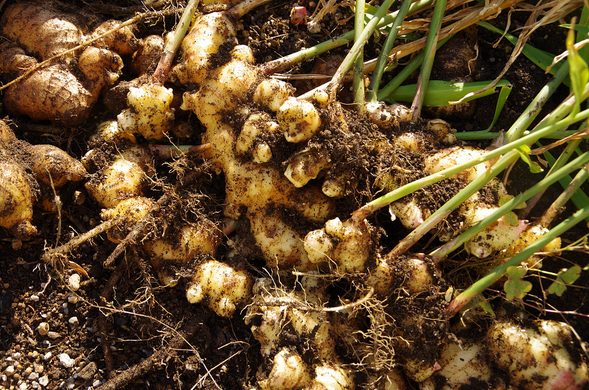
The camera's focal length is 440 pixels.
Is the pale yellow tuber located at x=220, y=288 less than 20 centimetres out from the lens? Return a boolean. False
